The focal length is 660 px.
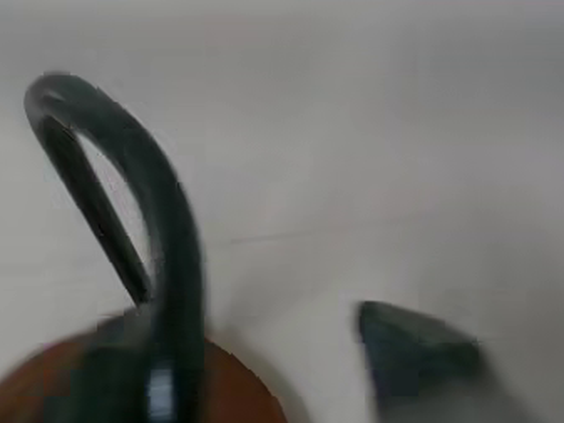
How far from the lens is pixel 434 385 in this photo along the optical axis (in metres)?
0.08

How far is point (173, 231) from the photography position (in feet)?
0.24

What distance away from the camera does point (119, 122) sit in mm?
80

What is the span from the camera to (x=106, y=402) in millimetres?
64

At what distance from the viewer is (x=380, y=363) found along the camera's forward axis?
0.08 m

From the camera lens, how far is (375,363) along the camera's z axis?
8.2 centimetres

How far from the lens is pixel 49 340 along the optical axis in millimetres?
201
